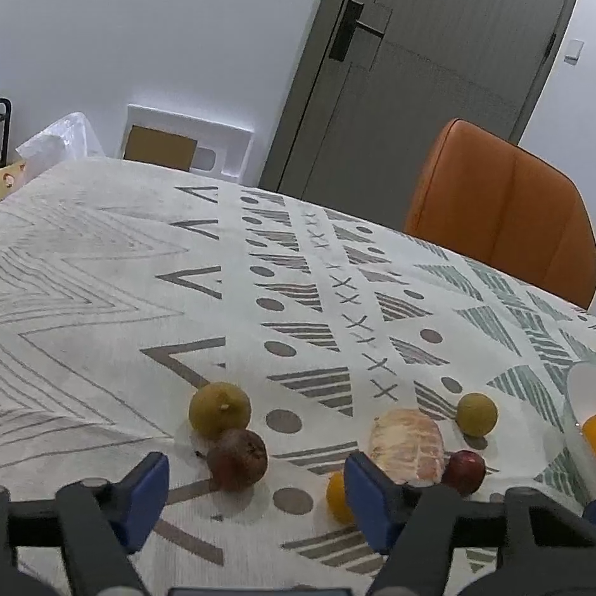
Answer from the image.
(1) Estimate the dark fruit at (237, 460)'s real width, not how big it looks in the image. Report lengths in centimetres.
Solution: The width across the dark fruit at (237, 460) works out to 2.4 centimetres.
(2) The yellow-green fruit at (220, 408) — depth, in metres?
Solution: Measured from the camera, the yellow-green fruit at (220, 408) is 0.199 metres away.
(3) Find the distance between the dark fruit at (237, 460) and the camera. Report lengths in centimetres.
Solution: From the lens, the dark fruit at (237, 460) is about 18.4 centimetres away.
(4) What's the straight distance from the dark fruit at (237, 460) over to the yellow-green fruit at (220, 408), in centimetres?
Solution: The straight-line distance between the dark fruit at (237, 460) and the yellow-green fruit at (220, 408) is 2.6 centimetres.
